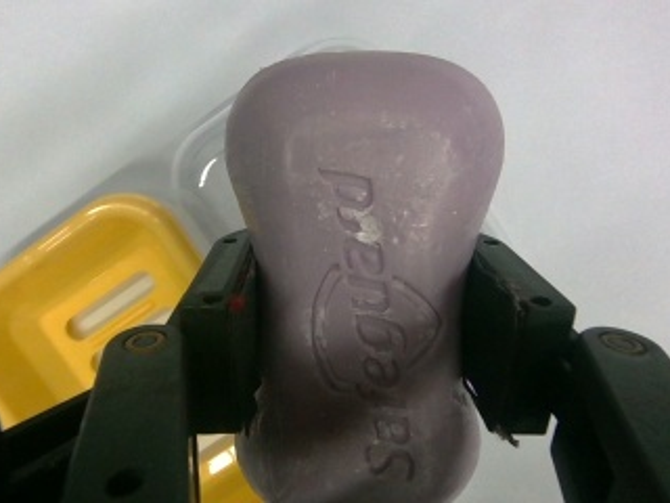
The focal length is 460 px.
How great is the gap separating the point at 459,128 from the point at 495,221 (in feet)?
0.431

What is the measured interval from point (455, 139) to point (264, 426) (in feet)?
0.183

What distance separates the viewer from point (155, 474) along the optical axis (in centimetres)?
4.5

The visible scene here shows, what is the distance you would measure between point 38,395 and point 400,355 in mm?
161

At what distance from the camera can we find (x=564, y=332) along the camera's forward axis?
69 mm

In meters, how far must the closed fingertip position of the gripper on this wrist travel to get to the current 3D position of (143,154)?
0.119

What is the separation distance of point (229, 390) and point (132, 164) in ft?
0.476

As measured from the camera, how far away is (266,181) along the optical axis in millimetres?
67

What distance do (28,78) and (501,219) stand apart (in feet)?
0.667

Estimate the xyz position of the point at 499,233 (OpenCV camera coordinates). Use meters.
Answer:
(0.067, -0.007, 0.190)

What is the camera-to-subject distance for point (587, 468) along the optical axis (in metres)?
0.065

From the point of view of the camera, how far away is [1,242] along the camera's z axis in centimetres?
18.5

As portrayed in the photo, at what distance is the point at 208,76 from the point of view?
183 millimetres

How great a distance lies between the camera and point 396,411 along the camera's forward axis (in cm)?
7.1

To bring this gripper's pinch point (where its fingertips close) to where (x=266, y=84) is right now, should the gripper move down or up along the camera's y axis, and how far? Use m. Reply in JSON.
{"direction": "up", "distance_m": 0.033}

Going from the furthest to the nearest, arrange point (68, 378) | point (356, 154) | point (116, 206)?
point (68, 378), point (116, 206), point (356, 154)

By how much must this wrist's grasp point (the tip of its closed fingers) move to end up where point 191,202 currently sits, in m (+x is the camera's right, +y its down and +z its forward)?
(-0.064, -0.028, 0.072)

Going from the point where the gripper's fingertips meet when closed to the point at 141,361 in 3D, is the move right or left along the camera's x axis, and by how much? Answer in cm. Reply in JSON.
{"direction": "left", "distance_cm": 3.1}

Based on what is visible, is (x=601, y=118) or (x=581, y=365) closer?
(x=581, y=365)

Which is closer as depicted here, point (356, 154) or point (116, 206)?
point (356, 154)

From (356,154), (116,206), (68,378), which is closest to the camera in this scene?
(356,154)

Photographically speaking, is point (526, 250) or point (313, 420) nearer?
point (313, 420)

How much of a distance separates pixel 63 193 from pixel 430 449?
179mm

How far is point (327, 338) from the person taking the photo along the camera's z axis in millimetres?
69

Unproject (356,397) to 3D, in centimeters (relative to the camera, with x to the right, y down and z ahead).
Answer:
(0.3, 2.2, 7.0)

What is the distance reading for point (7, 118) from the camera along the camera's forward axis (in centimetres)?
18.1

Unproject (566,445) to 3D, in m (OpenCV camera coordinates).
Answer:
(0.035, 0.029, 0.070)
